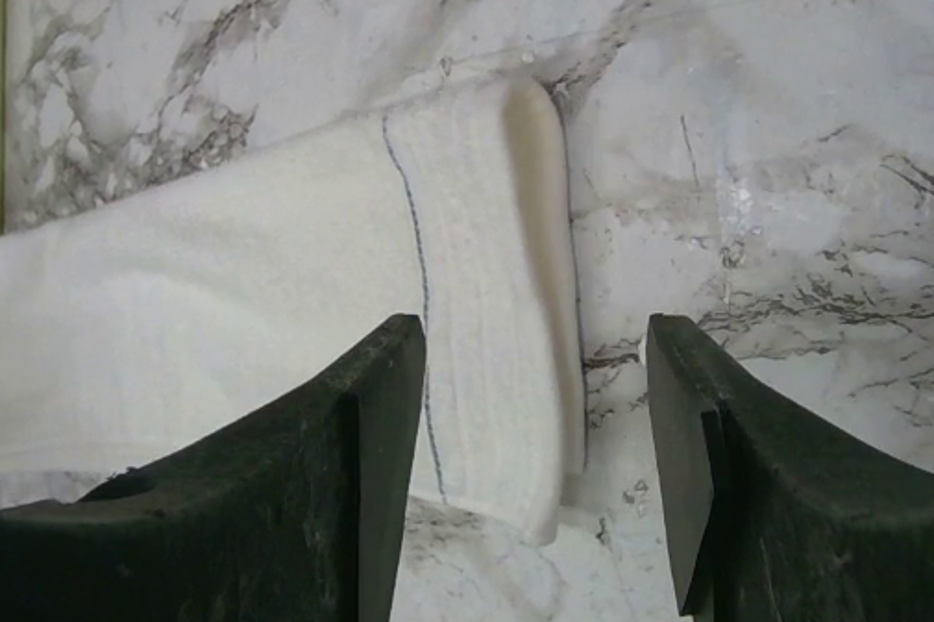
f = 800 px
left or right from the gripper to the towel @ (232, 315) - Left
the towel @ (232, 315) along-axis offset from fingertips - 5 inches
